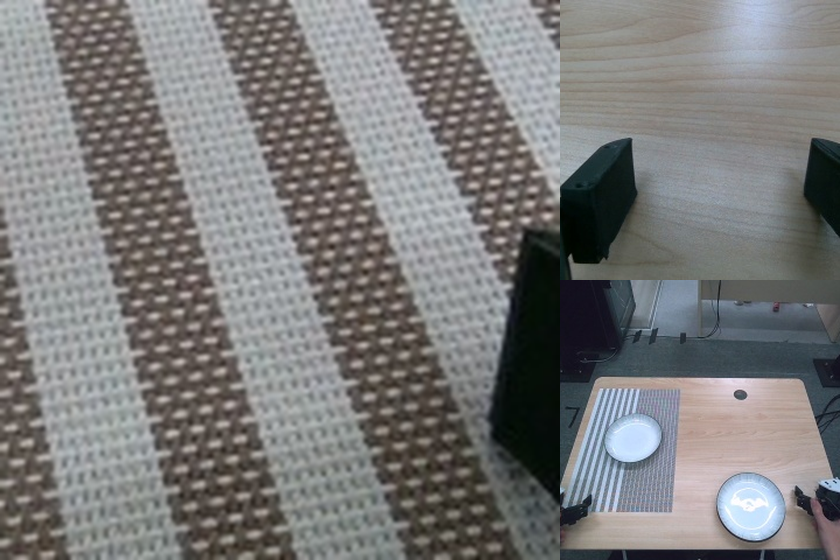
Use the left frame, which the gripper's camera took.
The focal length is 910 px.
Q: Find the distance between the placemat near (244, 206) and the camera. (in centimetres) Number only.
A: 11.5
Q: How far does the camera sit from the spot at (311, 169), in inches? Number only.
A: 4.7
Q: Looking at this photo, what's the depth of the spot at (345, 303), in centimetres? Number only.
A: 11.2
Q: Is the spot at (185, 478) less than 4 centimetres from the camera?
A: No
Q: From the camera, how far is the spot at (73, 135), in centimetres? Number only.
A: 11.4
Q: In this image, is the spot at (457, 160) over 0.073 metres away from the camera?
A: Yes
